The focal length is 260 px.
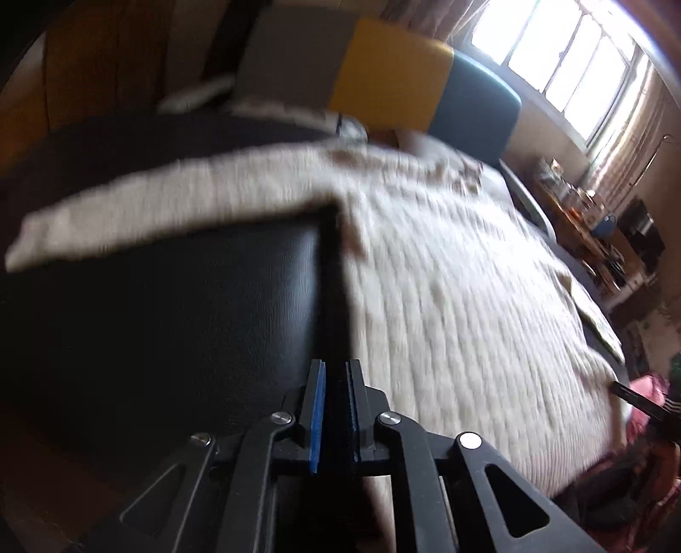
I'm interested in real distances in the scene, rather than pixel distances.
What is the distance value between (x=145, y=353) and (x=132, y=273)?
0.072 metres

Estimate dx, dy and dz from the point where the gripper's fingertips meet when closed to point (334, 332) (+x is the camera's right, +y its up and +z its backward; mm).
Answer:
(-1, 8, -51)

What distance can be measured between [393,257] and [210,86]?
2.765 feet

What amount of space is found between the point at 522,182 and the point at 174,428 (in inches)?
70.38

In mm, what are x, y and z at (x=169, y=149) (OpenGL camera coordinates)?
(-236, 206, -275)

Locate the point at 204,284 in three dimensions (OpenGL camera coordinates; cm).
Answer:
(-9.7, 0.7, -17.7)

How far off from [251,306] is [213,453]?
0.406 ft

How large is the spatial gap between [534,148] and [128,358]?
5.884ft

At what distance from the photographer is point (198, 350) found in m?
0.149

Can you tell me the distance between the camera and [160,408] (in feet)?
0.391

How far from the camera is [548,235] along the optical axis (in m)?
0.638

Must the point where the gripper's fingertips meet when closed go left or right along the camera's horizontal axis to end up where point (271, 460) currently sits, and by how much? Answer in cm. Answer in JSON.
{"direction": "left", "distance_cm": 1.8}

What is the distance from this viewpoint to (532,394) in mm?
183

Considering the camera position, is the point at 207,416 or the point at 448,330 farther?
the point at 448,330

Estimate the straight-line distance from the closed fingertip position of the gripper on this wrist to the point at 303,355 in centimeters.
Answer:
4.2

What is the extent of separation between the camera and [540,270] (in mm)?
304

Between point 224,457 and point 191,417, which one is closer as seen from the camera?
point 224,457

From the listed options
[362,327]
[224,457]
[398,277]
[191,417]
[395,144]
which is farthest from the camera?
[395,144]

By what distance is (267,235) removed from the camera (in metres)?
0.219

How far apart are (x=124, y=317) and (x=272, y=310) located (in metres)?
0.112

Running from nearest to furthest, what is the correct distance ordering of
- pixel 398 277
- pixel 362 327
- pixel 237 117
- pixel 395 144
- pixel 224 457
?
pixel 224 457 < pixel 362 327 < pixel 398 277 < pixel 237 117 < pixel 395 144

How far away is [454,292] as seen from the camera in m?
0.221

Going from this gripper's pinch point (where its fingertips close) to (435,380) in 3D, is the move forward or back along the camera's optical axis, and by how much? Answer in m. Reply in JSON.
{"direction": "forward", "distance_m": 0.038}

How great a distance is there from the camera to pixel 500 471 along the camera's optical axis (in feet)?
0.171

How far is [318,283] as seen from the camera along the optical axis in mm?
203

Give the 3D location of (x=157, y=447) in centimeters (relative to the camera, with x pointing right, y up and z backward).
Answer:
(-10.2, -8.8, -10.5)

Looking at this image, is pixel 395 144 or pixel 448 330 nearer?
pixel 448 330
